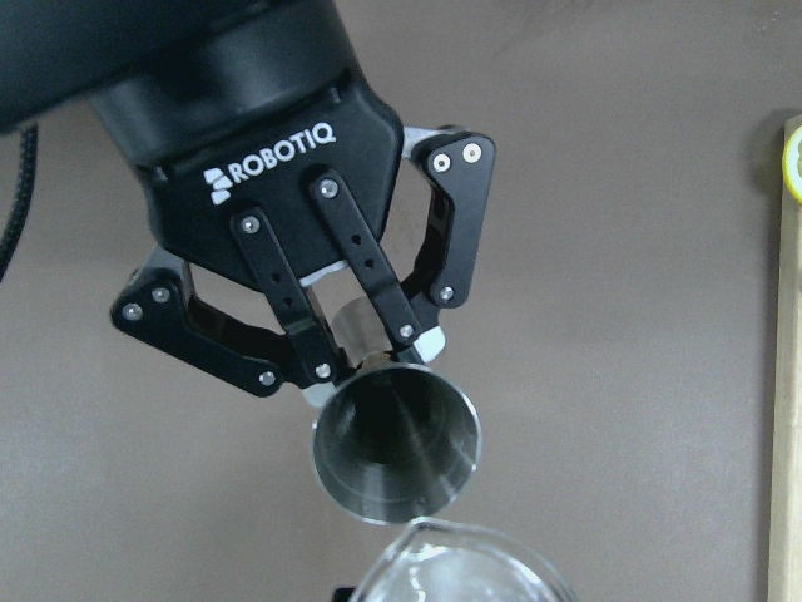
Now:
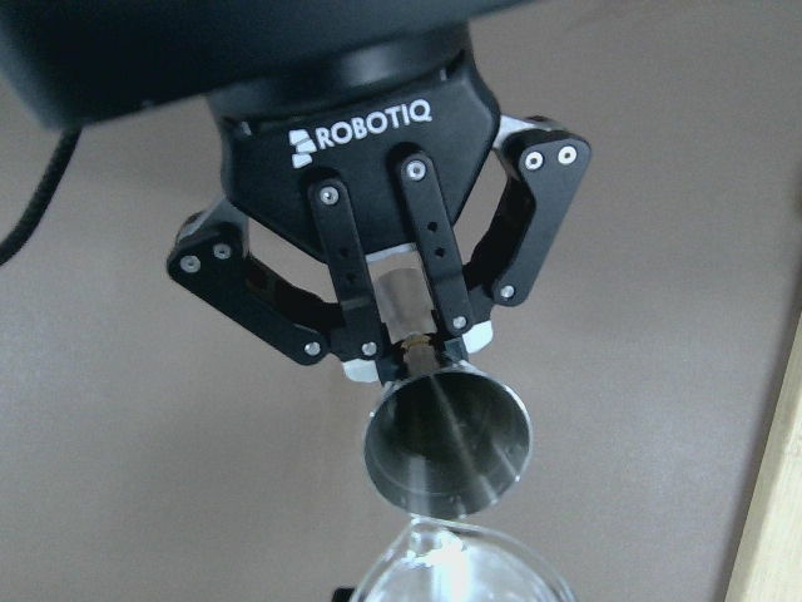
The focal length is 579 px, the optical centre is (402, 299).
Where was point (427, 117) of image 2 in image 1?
[331, 138]
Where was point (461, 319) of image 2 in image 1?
[408, 327]
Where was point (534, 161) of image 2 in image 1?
[442, 163]
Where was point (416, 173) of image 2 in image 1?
[329, 191]
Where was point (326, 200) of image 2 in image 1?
[248, 229]
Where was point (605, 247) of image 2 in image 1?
[571, 252]
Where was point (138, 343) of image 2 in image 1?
[131, 418]
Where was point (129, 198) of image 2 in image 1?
[105, 280]
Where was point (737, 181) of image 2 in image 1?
[687, 167]
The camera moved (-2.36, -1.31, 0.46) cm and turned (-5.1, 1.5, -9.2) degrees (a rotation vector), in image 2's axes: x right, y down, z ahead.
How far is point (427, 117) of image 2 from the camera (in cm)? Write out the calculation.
In image 1: (331, 138)
Lens distortion: small
With the camera's turn undone = (331, 138) rotated by (5.1, -1.5, 9.2) degrees = (345, 70)
Shift in x = 345 - 427 = -82 px
Pixels from centre = 345 - 402 = -57 px
Depth = (focal length * move right - pixels from centre * move ahead) / shift = (579 * (-2.36) - (-57) * 0.46) / (-82) = (-1366.44 - (-26.22)) / (-82) = -1340.22 / (-82) = 16.3 cm
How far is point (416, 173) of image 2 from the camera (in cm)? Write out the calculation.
In image 1: (329, 191)
Lens distortion: small
With the camera's turn undone = (329, 191) rotated by (5.1, -1.5, 9.2) degrees = (335, 124)
Shift in x = 335 - 416 = -81 px
Pixels from centre = 335 - 402 = -67 px
Depth = (focal length * move right - pixels from centre * move ahead) / shift = (579 * (-2.36) - (-67) * 0.46) / (-81) = (-1366.44 - (-30.82)) / (-81) = -1335.62 / (-81) = 16.5 cm
